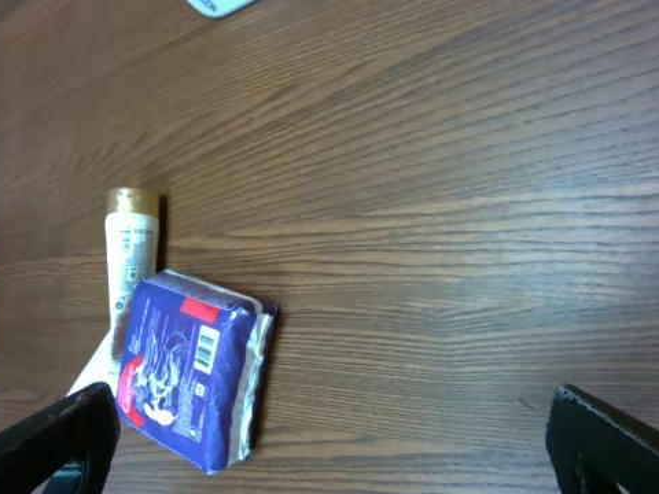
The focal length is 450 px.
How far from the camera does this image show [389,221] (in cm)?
32.6

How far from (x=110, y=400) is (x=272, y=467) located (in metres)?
0.30

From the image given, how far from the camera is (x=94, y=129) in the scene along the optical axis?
520mm

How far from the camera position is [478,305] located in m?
0.29

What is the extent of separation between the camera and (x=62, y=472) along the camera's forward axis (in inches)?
3.17

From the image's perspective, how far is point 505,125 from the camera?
0.29 meters

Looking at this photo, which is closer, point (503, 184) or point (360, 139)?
point (503, 184)

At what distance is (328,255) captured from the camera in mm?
350

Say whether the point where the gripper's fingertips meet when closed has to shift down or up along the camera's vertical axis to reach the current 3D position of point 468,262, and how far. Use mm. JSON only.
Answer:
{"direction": "up", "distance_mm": 24}

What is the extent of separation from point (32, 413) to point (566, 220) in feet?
2.03

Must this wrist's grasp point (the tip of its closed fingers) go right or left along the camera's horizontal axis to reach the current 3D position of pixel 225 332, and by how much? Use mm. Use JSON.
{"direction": "left", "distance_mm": 75}

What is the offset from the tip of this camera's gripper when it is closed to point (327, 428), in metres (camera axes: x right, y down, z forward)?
(-0.001, 0.104, 0.244)

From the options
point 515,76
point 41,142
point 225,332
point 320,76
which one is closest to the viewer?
point 515,76

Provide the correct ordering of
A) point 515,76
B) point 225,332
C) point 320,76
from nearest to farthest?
point 515,76, point 225,332, point 320,76

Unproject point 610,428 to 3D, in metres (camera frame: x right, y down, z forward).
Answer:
(0.047, 0.030, 0.074)

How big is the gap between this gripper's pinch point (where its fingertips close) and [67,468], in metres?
0.05

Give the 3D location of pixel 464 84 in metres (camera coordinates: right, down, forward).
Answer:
(0.093, -0.112, 0.306)

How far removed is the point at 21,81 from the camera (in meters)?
0.62

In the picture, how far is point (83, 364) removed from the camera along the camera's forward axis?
49.7 centimetres

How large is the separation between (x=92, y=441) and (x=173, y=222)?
374mm

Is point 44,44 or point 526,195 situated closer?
point 526,195

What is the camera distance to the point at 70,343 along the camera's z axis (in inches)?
20.16

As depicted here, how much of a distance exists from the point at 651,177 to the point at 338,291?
0.21 metres

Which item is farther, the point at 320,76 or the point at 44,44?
the point at 44,44

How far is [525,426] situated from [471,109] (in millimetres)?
208

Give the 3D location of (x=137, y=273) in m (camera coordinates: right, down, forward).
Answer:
(-0.177, 0.025, 0.412)

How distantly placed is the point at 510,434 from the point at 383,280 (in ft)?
0.42
